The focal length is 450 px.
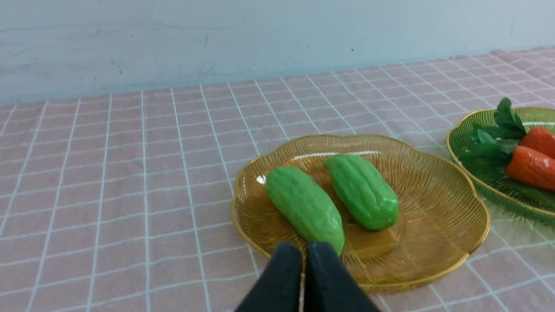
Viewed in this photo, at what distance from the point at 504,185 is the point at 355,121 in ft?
0.705

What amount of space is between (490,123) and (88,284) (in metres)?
0.504

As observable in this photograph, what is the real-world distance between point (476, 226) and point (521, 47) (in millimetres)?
677

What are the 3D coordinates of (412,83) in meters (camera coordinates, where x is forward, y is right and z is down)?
(0.761, 0.228, -0.122)

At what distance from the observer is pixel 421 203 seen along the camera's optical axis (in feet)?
1.557

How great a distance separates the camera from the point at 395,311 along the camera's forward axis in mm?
366

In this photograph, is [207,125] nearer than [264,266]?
No

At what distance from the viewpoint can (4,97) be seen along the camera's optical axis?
0.691 m

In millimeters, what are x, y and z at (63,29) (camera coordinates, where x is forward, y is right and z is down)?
(664, -303, -179)

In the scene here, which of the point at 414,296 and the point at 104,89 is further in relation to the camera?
the point at 104,89

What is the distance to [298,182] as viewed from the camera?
43.8cm

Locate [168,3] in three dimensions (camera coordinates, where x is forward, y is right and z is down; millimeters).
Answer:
(689, -162, -227)

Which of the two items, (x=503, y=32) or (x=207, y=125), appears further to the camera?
(x=503, y=32)

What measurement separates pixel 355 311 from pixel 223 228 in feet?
1.249

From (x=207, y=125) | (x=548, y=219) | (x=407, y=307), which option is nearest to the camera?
(x=407, y=307)

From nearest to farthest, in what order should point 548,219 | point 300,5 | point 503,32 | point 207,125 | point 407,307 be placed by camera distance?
point 407,307 → point 548,219 → point 207,125 → point 300,5 → point 503,32

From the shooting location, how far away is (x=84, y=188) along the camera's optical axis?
510 millimetres

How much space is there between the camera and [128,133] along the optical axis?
609mm

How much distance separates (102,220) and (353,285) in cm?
42.1

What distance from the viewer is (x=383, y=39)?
844 millimetres

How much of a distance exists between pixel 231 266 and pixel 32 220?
0.213 metres

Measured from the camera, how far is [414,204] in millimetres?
475

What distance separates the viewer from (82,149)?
22.65 inches
